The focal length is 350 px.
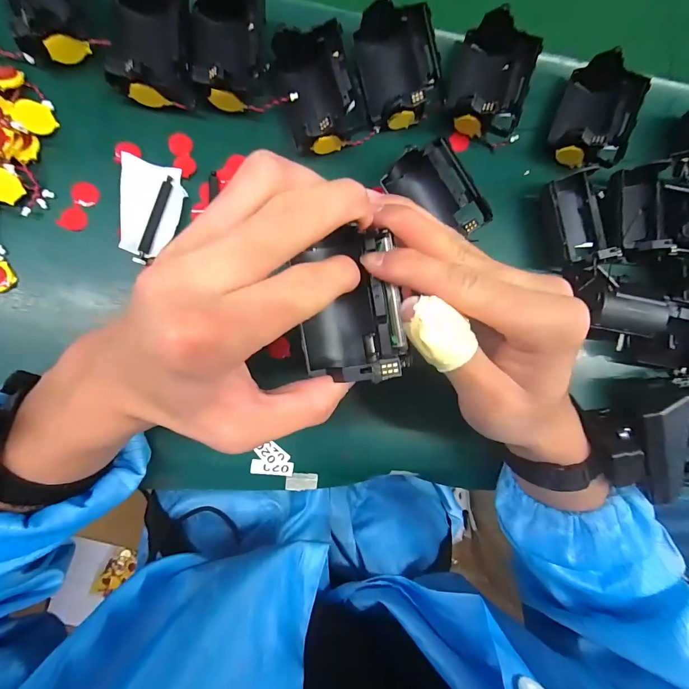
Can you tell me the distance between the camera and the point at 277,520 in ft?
1.370

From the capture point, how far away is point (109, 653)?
20.9 cm

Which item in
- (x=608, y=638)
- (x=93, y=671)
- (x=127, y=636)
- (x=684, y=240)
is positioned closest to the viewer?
(x=93, y=671)

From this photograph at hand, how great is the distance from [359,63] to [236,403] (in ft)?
0.863

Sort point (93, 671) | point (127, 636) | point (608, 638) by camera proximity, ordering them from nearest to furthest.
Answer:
point (93, 671) → point (127, 636) → point (608, 638)

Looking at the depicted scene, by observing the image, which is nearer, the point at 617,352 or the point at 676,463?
the point at 676,463

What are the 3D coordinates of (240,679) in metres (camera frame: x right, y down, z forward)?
(-0.059, 0.190, 0.200)

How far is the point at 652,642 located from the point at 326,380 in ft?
0.945

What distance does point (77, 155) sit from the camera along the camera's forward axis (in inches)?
9.42

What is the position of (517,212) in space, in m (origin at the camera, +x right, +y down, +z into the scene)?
(0.143, -0.109, 0.291)

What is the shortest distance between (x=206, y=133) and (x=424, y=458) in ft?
0.964

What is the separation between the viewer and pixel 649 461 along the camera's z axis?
0.656 feet

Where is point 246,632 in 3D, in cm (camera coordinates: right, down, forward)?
(-6.1, 17.9, 22.0)

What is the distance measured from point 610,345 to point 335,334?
278mm

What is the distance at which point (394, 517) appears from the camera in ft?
1.385

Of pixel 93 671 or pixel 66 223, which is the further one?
pixel 66 223

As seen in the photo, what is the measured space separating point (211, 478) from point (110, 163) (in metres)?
0.230

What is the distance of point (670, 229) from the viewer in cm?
29.0

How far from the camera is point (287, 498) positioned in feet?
1.381

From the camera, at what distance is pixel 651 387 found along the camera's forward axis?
0.657 feet

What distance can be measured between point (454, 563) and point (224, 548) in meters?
0.813

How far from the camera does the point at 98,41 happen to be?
227 millimetres

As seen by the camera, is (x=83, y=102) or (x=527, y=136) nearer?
(x=83, y=102)
